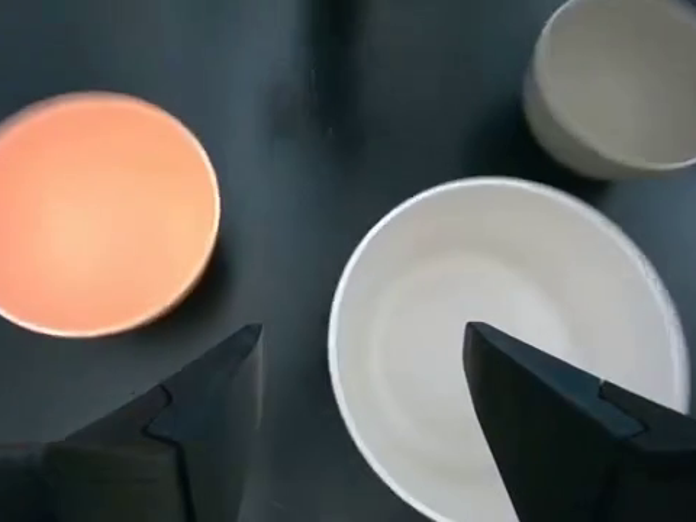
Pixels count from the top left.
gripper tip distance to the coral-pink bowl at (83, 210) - 29.5 cm
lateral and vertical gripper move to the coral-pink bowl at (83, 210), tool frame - 18.3 cm left, 2.2 cm down
